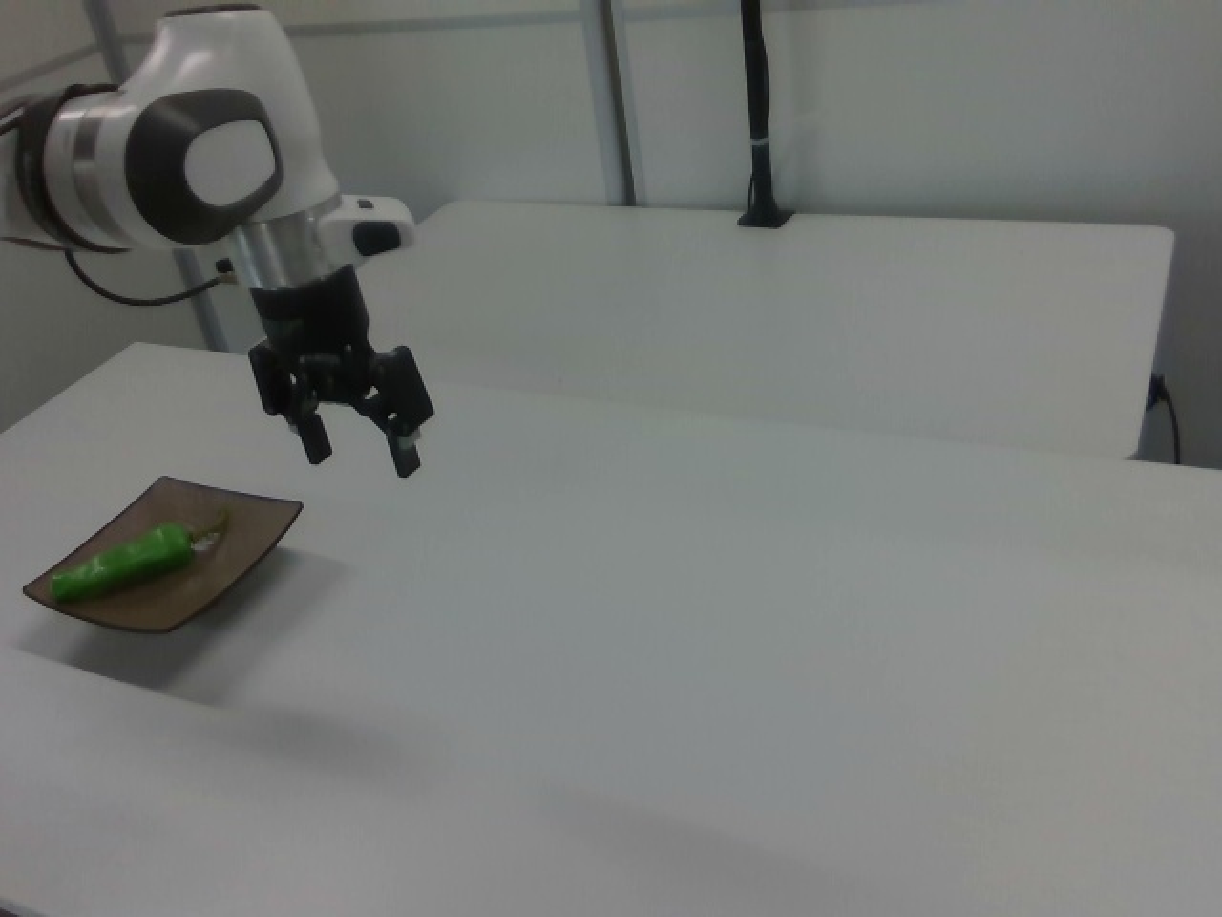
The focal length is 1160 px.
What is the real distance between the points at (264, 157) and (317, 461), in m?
0.284
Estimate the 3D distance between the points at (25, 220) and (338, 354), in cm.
22.1
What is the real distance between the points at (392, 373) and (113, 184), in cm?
22.9
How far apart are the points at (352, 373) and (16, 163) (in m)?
0.255
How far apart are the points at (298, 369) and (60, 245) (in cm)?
19.0
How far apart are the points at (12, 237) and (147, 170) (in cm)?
12.8
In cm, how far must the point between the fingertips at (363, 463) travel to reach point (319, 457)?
4.3
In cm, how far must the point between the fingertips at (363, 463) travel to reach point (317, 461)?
4.4
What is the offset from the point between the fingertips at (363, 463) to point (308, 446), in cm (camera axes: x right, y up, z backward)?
-4.5, 1.4, -0.5
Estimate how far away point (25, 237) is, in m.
0.739
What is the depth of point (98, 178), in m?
0.684
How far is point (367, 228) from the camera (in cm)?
81.0
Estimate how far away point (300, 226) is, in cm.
78.7
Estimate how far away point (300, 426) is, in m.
0.920
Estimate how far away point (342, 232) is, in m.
0.803
